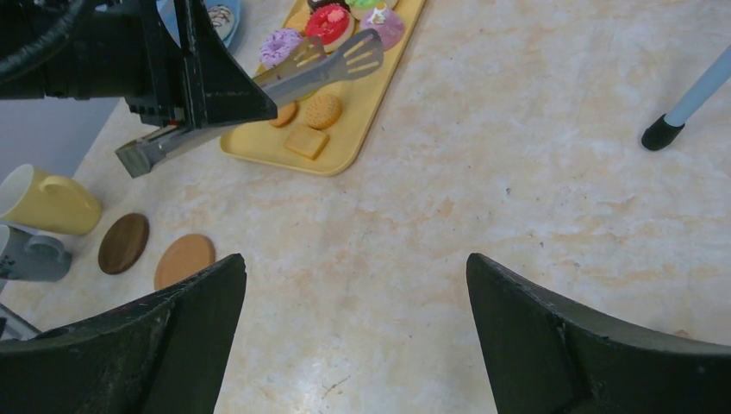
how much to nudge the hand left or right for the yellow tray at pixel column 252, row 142 It's 5.8 inches left.
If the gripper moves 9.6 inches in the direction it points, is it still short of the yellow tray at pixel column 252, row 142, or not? Yes.
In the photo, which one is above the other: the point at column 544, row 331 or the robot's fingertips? The robot's fingertips appear above the point at column 544, row 331 in the photo.
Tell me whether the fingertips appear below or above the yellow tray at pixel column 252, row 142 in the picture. In the picture, the fingertips are below the yellow tray at pixel column 252, row 142.
